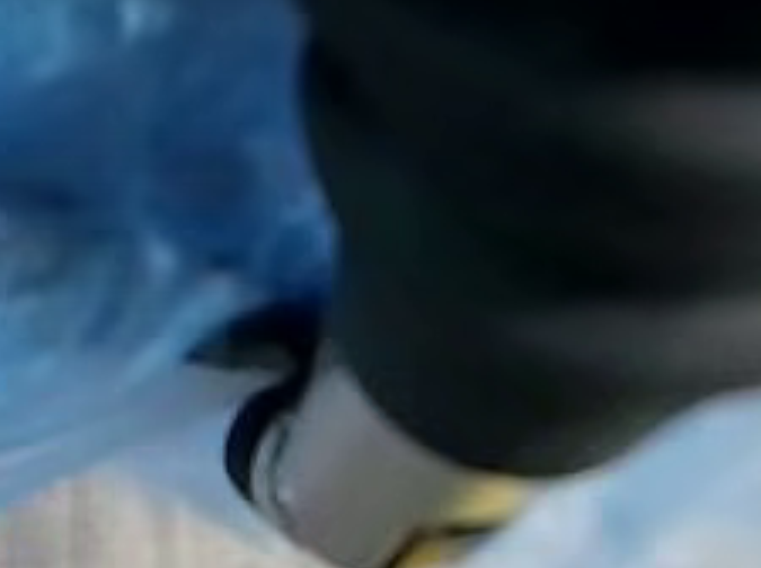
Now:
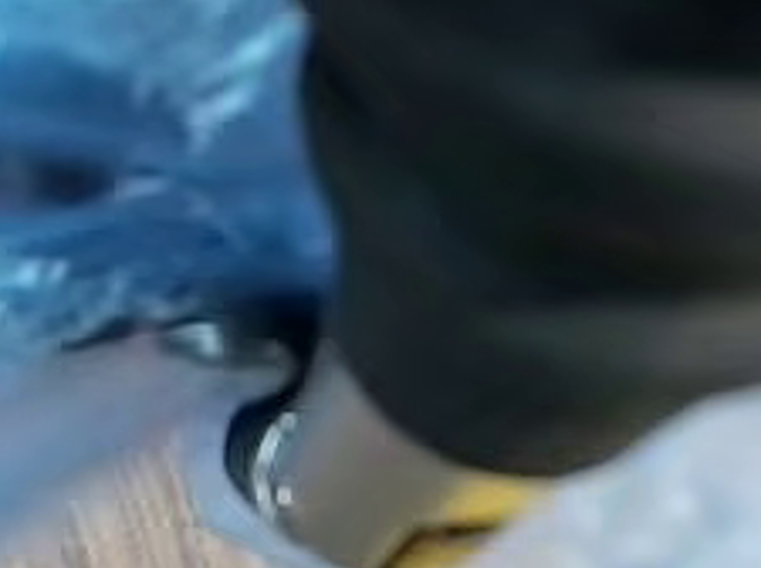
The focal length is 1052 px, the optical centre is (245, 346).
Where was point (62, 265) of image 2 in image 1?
moved
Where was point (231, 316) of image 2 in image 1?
moved
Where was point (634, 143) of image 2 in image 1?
on the gripper
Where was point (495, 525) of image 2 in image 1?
on the gripper
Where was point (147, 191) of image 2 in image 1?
moved
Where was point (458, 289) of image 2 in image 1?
on the gripper
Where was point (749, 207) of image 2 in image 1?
on the gripper
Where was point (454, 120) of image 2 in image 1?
on the gripper
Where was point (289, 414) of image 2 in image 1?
on the gripper
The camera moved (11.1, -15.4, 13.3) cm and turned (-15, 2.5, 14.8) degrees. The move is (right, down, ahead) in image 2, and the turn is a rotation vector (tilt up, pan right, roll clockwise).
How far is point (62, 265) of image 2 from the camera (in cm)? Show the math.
Same point in image 1: it moved, so can't triangulate
Depth by eye ≈ 11.7 cm
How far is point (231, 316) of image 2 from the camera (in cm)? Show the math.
Same point in image 1: it moved, so can't triangulate
Depth by eye ≈ 12.2 cm
